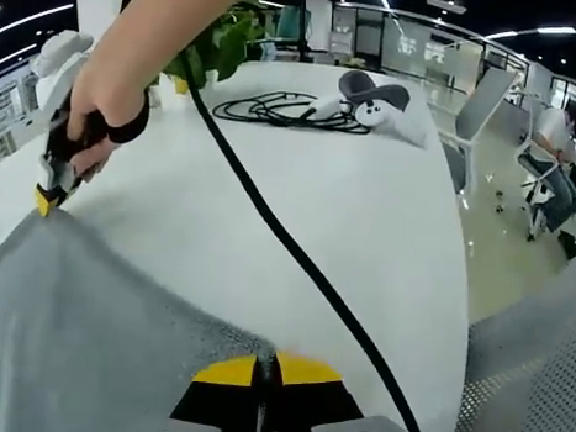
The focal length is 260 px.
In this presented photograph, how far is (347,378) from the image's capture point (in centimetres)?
12.6

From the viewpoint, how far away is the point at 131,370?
0.362 ft

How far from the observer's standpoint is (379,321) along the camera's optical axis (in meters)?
0.156

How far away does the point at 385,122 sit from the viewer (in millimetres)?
416

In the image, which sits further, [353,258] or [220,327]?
[353,258]

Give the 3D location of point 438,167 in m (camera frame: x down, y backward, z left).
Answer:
(-0.079, -0.351, -0.232)

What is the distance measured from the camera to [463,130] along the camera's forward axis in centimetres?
89.3

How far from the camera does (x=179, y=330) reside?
0.136 m

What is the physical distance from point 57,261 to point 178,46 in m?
0.203

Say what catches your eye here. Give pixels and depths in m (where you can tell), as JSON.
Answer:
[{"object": "grey towel", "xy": [64, 346], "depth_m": 0.110}, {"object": "green plant", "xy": [222, 42], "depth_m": 0.408}, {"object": "black cable", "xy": [300, 253]}]

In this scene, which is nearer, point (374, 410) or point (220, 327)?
point (374, 410)

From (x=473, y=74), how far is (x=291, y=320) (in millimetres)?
6169

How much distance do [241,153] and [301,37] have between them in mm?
1581

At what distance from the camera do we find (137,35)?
102 mm

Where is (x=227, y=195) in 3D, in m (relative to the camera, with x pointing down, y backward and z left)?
(-0.021, -0.260, 0.061)

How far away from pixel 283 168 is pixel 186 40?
7.86 inches

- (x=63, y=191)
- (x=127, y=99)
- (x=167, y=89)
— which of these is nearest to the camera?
(x=127, y=99)

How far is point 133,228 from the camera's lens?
0.711ft
